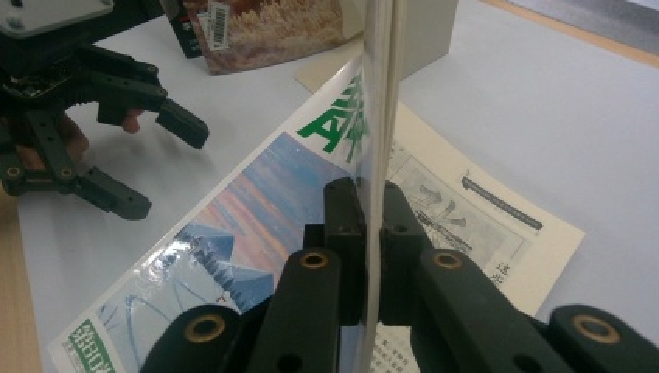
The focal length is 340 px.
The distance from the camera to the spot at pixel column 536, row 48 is 12.8 inches.
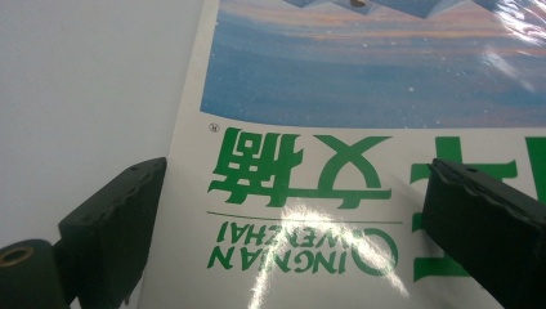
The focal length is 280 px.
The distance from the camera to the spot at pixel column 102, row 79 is 6.2 inches.
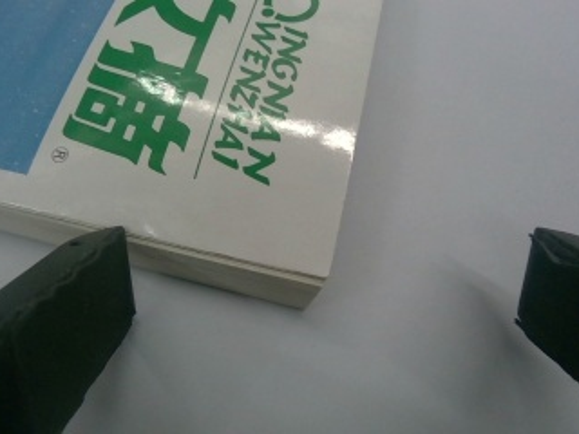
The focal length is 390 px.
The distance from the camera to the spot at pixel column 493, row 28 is 5.7 inches.
